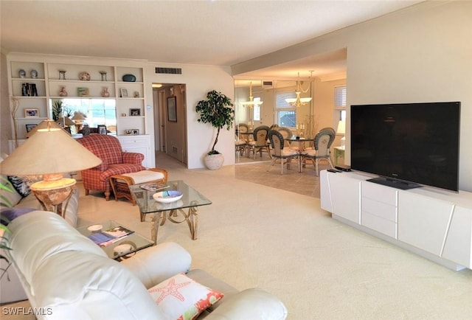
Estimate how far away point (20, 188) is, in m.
3.820
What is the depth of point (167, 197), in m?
3.505
